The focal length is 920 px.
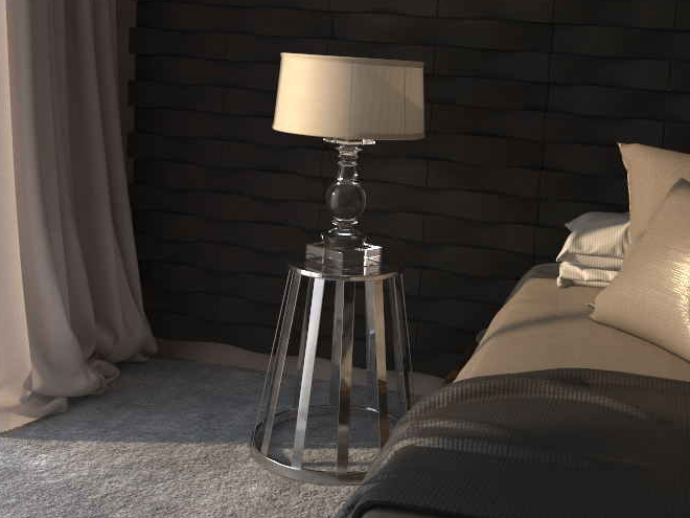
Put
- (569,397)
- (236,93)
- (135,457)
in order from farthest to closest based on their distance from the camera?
(236,93) > (135,457) > (569,397)

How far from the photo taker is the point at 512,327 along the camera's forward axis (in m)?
2.38

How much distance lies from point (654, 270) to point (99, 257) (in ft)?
6.85

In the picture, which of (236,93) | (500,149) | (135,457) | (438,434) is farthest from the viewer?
(236,93)

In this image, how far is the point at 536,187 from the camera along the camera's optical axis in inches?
123

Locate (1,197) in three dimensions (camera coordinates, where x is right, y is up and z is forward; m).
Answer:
(-1.04, 0.19, 2.92)

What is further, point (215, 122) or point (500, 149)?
point (215, 122)

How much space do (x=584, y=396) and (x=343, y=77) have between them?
1.23 meters

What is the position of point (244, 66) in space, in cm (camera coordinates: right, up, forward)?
(-37, 72, 343)

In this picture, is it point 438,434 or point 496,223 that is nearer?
point 438,434

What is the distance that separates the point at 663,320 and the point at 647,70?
1230 mm

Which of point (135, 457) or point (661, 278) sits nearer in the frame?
point (661, 278)

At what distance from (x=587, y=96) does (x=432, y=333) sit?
1.01m

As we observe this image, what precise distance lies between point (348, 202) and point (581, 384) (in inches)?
46.6

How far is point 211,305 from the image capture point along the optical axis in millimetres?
3627

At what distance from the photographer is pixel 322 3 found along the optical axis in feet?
10.7

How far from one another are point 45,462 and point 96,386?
47 cm

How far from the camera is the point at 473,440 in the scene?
156 centimetres

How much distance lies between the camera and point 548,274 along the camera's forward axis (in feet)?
9.77

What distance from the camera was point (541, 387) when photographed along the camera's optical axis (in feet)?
5.75

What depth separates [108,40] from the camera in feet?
11.4

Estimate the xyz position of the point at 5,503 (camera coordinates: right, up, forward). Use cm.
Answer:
(-90, -65, 261)

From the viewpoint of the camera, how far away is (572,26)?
9.84ft
